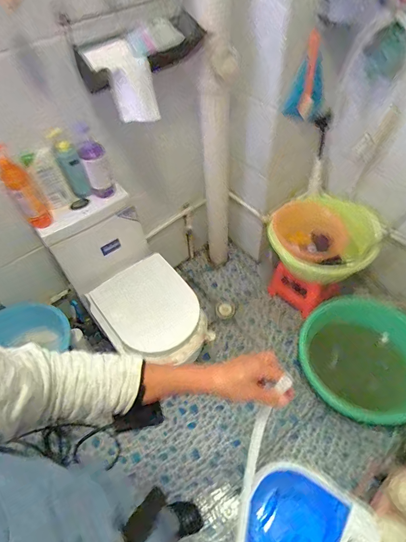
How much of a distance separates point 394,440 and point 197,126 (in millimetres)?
1564

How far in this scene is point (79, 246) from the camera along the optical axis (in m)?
1.265

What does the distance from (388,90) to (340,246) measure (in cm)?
72.8

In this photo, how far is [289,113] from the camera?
4.663 feet

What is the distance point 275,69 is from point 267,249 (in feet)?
3.066

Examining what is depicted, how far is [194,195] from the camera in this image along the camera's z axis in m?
1.737

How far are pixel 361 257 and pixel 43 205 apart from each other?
1287mm

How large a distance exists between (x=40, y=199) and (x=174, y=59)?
666 mm

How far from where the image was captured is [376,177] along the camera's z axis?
1.501 m

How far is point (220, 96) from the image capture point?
4.451 ft

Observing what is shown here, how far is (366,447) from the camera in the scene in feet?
4.387

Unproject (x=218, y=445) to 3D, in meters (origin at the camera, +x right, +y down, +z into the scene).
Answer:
(0.066, 0.756, 1.379)

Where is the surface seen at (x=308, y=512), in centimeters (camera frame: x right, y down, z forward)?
(29.4, 67.4, 88.3)

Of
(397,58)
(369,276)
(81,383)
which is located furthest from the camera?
(369,276)

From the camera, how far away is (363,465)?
1299mm

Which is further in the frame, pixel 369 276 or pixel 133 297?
pixel 369 276

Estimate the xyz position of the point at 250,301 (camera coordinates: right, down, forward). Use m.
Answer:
(0.277, 0.182, 1.892)

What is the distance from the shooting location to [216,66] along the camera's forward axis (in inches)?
48.06

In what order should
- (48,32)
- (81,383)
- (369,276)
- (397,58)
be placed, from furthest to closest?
(369,276)
(397,58)
(48,32)
(81,383)

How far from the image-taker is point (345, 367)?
1530mm

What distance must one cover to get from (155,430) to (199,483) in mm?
292

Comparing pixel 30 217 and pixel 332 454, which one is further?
pixel 332 454
